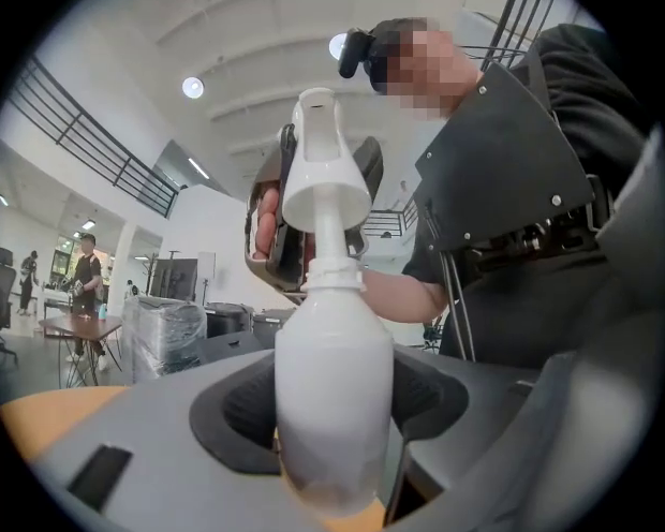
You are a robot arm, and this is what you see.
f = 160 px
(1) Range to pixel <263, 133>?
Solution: 202.5 inches
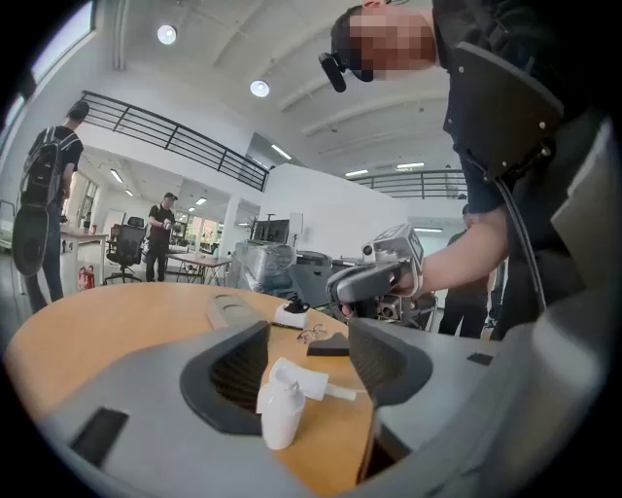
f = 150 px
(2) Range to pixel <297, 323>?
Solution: 25.4 inches
